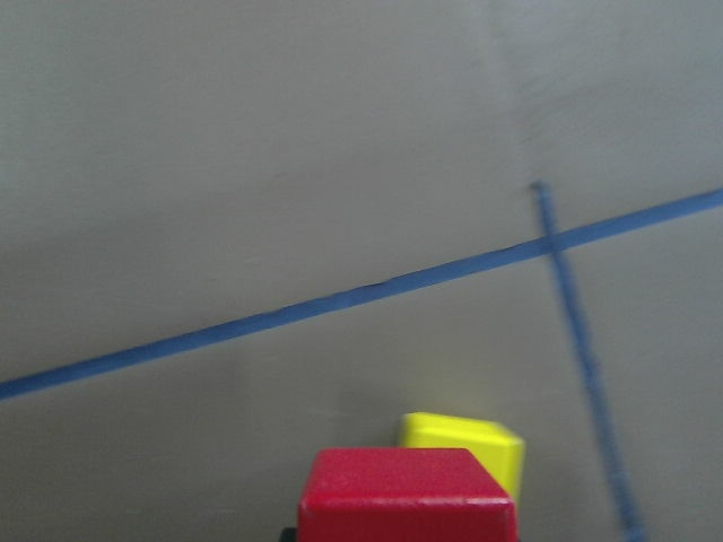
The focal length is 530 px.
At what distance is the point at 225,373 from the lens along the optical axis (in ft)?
0.97

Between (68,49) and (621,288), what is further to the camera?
(68,49)

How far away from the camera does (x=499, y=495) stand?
12.9 centimetres

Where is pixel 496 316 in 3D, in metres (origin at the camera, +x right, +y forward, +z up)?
(0.076, 0.297, -0.024)

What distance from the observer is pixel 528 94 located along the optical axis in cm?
31.0

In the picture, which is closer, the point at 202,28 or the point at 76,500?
the point at 76,500

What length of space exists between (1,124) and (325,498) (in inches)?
12.42

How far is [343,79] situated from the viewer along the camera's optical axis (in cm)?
31.4

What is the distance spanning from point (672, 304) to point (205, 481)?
0.28 m

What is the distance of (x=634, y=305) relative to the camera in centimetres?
29.6

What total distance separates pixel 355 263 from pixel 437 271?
0.155ft

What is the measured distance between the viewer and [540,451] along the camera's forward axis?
0.945 ft

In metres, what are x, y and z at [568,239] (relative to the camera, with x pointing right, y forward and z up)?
(0.118, 0.301, 0.020)

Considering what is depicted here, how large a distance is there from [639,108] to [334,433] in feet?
0.84

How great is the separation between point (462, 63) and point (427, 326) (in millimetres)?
158

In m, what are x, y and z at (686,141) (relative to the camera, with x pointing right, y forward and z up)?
(0.189, 0.306, 0.077)

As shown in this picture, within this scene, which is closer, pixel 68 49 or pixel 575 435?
pixel 575 435

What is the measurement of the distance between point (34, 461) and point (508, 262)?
290 mm

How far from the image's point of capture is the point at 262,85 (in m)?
0.31

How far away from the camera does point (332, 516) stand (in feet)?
0.41

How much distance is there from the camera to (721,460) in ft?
0.94
